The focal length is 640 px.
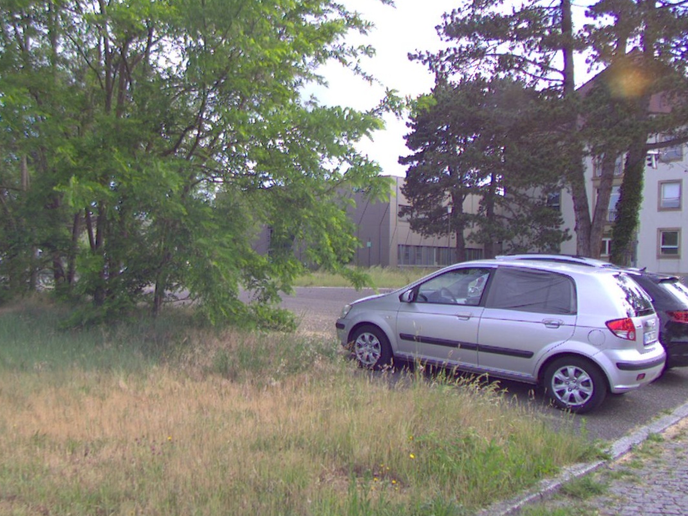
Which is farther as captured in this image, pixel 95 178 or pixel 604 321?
pixel 95 178

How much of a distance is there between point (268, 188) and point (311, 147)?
114cm

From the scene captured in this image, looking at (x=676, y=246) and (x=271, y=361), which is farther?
(x=676, y=246)

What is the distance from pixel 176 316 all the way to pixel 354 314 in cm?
300

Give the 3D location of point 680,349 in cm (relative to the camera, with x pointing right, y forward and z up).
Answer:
(416, 894, -112)

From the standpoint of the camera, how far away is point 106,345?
7422mm

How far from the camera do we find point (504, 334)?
7.44 metres

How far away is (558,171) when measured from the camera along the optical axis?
2348 cm

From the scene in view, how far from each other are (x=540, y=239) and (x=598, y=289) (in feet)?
153

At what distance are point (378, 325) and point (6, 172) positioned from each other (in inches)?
359

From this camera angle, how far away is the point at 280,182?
922 centimetres

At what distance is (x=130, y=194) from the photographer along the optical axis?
7.26 metres

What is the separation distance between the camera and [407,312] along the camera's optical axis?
8.15m

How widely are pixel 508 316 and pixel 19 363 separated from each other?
552 centimetres

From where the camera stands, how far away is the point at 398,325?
8173 mm

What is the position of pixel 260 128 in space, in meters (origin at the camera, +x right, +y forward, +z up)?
(-1.03, 7.84, 1.54)

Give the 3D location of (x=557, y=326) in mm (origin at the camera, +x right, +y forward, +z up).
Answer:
(2168, 7167, -691)

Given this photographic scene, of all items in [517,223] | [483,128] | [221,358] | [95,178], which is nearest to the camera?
[221,358]

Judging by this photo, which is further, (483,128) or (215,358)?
(483,128)

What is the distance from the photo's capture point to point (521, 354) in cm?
733

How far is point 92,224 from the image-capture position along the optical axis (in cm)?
1155

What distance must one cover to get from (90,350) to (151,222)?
173cm

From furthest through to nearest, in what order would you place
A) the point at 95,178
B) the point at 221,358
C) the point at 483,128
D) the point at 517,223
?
the point at 517,223
the point at 483,128
the point at 95,178
the point at 221,358
